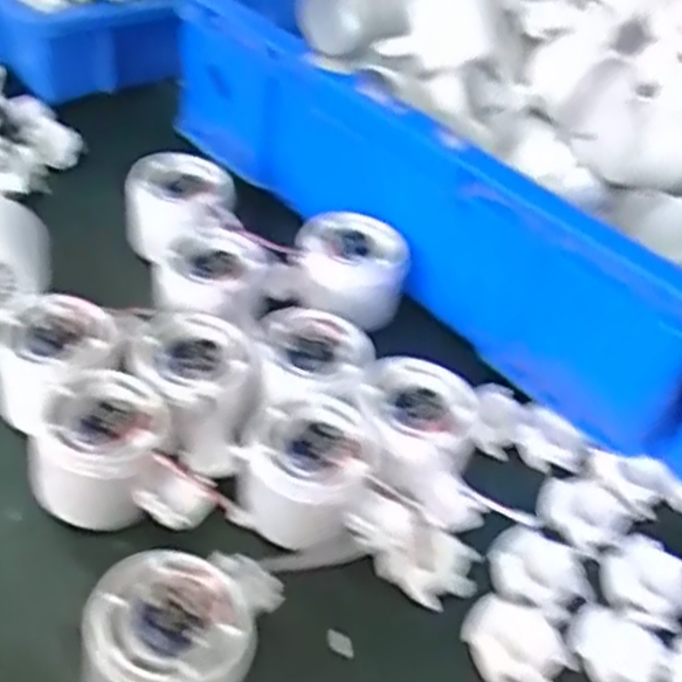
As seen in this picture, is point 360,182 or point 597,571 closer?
point 597,571

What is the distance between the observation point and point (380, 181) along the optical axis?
1.728ft

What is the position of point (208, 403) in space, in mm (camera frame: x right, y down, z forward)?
(-63, 30, 415)

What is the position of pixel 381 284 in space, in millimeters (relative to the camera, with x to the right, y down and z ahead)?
(23, -34, 517)

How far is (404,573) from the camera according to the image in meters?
0.409

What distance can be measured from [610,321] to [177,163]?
0.273m

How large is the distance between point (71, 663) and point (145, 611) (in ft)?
0.172

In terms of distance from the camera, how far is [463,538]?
1.375 ft

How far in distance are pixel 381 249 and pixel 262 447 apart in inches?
6.81

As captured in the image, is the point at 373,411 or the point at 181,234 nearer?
the point at 373,411

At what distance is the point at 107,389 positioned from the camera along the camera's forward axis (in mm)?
404

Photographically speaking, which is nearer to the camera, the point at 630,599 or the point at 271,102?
the point at 630,599

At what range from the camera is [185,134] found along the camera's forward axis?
644mm

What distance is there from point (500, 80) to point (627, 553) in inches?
13.43

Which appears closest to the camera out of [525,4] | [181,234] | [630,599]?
[630,599]

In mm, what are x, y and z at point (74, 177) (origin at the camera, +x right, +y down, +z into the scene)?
(-193, -119, 623)

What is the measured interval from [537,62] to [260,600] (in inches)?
17.13

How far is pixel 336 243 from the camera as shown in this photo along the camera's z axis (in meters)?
0.522

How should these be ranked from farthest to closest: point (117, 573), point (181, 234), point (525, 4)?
point (525, 4), point (181, 234), point (117, 573)

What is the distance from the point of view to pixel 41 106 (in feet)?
2.125

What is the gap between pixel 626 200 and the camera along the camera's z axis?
589 millimetres

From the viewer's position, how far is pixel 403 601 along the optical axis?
41.0 cm

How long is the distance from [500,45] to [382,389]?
0.957 ft
